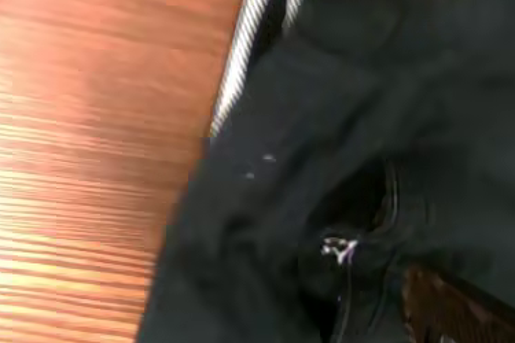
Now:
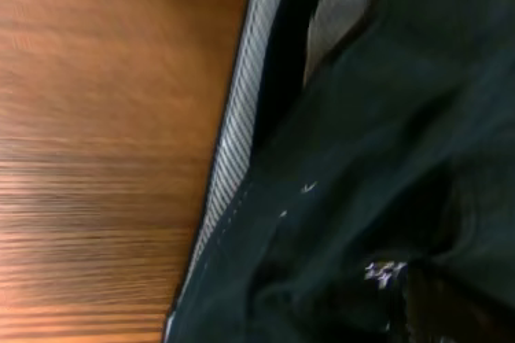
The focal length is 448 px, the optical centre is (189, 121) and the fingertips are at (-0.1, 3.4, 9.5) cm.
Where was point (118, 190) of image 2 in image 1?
[133, 153]
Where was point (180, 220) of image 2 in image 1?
[178, 183]
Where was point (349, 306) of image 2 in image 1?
[309, 275]
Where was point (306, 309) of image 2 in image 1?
[272, 269]
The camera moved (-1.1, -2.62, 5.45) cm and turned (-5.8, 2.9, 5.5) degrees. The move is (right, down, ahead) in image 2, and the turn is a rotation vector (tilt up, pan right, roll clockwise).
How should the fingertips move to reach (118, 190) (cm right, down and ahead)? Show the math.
Same point in image 1: (133, 153)
Lens distortion: small
With the camera's turn undone = (133, 153) rotated by (5.8, -2.9, -5.5) degrees = (111, 114)
Shift in y = 114 - 190 = -76 px
Pixels from centre = 114 - 121 = -7 px
Depth = (focal length × move down - pixels from centre × move ahead) / shift = (448 × (-2.62) - (-7) × 5.45) / (-76) = (-1173.76 - (-38.15)) / (-76) = -1135.61 / (-76) = 14.9 cm
Right of the camera = (x - centre x) × depth / focal length = (118 - 189) × 14.9 / 448 = -2.4 cm
Down from the camera = (y - centre y) × depth / focal length = (190 - 121) × 14.9 / 448 = 2.3 cm
Offset = (right, down, depth) - fingertips = (-2.4, 2.3, 14.9) - (-0.1, 3.4, 9.5) = (-2.3, -1.1, 5.4) cm
Would closing now pinch that exact spot? no
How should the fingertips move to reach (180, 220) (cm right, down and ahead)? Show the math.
Same point in image 1: (178, 183)
Lens distortion: small
With the camera's turn undone = (178, 183) rotated by (5.8, -2.9, -5.5) degrees = (159, 139)
Shift in y = 139 - 220 = -81 px
Pixels from centre = 139 - 121 = 18 px
Depth = (focal length × move down - pixels from centre × move ahead) / shift = (448 × (-2.62) - 18 × 5.45) / (-81) = (-1173.76 - 98.1) / (-81) = -1271.86 / (-81) = 15.7 cm
Right of the camera = (x - centre x) × depth / focal length = (180 - 189) × 15.7 / 448 = -0.3 cm
Down from the camera = (y - centre y) × depth / focal length = (220 - 121) × 15.7 / 448 = 3.5 cm
Offset = (right, down, depth) - fingertips = (-0.3, 3.5, 15.7) - (-0.1, 3.4, 9.5) = (-0.2, 0.1, 6.2) cm
Would closing now pinch that exact spot? no
